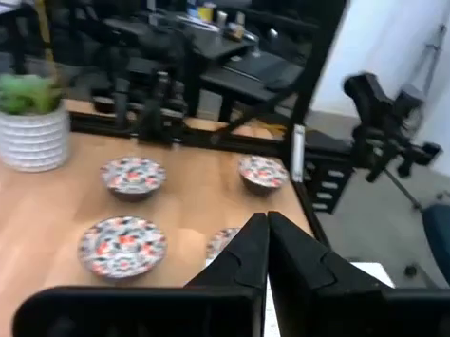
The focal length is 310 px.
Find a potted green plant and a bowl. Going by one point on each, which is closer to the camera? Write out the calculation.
Potted green plant: pixel (26, 114), depth ≈ 56.9 cm
Bowl: pixel (123, 242), depth ≈ 50.8 cm
Comparison: 50.8 < 56.9
Answer: bowl
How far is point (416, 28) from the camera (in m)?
2.937
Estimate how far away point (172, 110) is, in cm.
61.8
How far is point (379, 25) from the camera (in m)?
2.976
